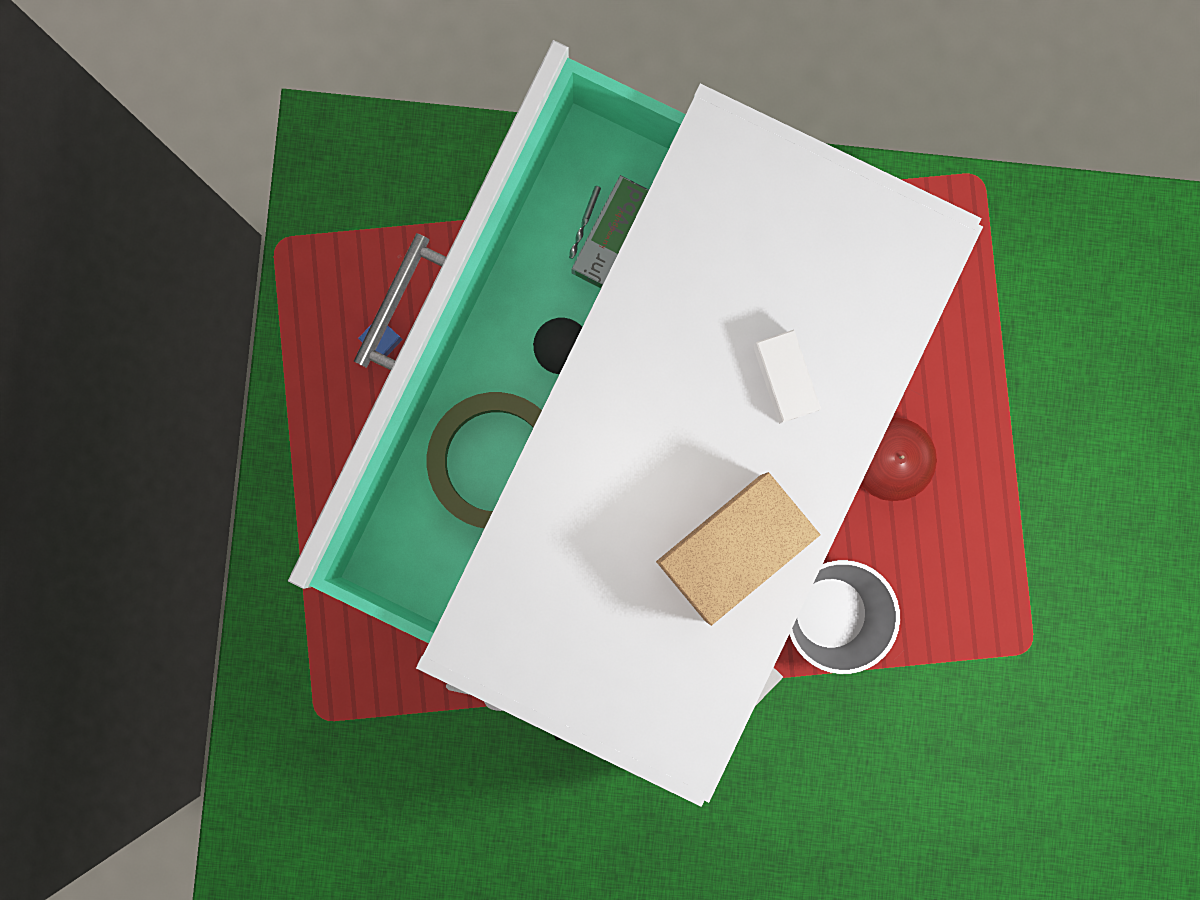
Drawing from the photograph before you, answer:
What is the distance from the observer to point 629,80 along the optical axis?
253.6cm

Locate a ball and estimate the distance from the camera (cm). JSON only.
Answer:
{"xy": [555, 343], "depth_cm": 138.1}

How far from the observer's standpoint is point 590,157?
4.695 ft

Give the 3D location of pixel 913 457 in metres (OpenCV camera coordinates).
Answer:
(0.253, 0.006, 1.504)

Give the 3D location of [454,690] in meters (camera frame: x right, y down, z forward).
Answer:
(-0.121, 0.200, 1.552)

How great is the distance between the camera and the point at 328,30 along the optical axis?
2.536m

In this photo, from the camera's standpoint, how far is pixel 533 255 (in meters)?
1.427

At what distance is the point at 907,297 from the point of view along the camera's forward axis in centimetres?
129.8

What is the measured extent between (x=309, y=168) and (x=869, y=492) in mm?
543

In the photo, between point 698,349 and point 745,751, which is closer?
point 698,349

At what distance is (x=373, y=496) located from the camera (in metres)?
1.371

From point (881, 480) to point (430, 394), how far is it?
375mm

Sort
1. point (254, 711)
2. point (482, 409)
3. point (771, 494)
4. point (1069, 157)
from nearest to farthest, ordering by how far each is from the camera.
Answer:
point (771, 494), point (482, 409), point (254, 711), point (1069, 157)

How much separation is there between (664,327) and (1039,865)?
1.956 ft

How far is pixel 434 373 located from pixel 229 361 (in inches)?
42.09

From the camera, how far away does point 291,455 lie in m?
1.563

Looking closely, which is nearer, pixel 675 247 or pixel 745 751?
pixel 675 247

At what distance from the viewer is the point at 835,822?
5.094 ft
